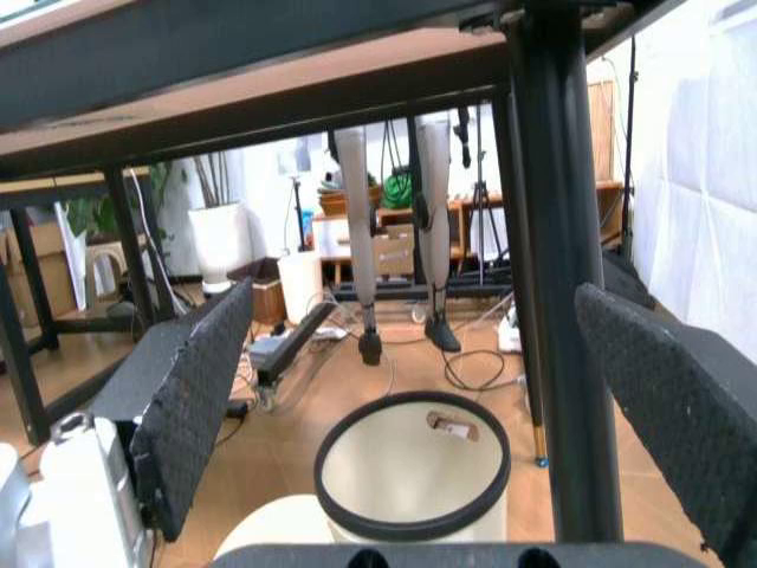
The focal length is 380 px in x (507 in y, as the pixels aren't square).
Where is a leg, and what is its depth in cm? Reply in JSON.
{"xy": [545, 40], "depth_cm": 21.4}
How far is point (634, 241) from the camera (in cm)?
187.9
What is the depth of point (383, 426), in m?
0.549
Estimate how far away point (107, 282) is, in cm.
252.9
